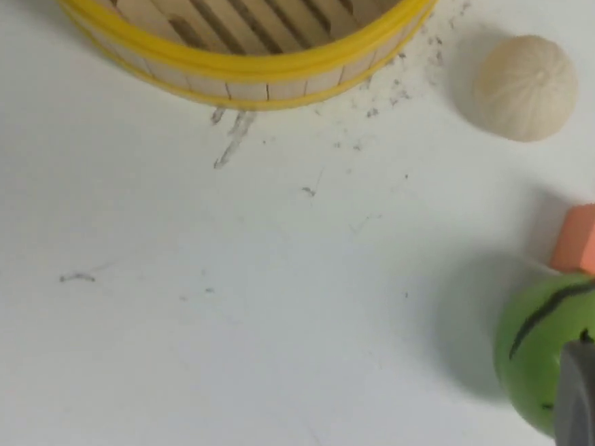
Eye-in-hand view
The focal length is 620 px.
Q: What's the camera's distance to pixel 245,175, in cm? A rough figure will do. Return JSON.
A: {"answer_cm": 33}
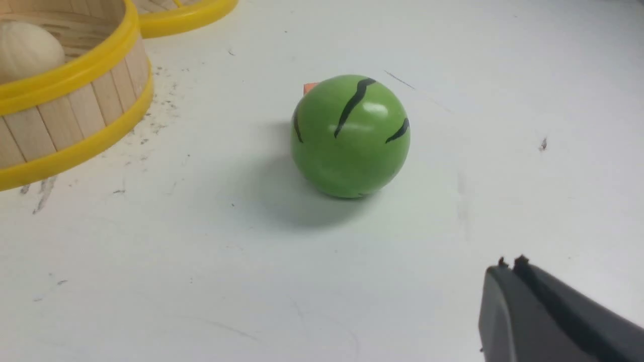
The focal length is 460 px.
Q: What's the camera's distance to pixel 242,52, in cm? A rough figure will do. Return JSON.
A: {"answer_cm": 44}
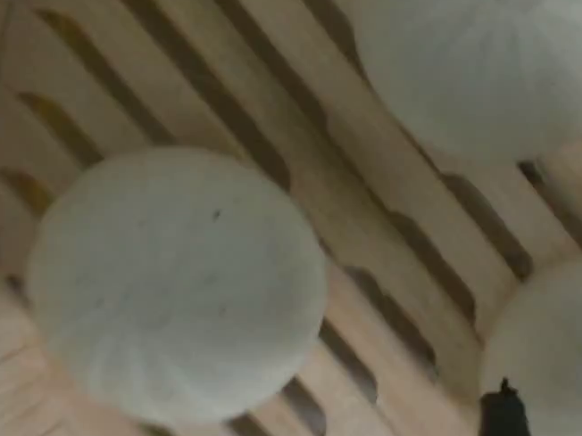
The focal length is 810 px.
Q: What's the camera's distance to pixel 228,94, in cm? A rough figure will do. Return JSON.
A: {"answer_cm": 16}
